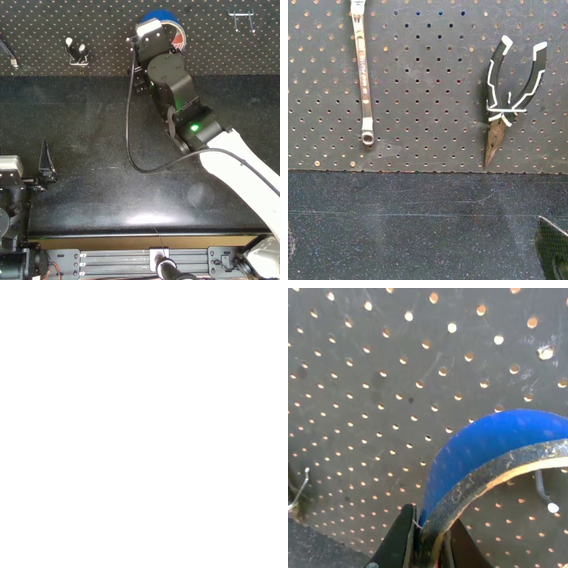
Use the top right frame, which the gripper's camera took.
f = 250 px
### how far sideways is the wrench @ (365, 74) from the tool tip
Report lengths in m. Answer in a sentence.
The left-right offset of the wrench @ (365, 74) with respect to the end effector is 0.067 m left.

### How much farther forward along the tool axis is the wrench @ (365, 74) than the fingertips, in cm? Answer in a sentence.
Counting only the direction the gripper points, the wrench @ (365, 74) is ahead of the jaw tips by 23.6 cm.

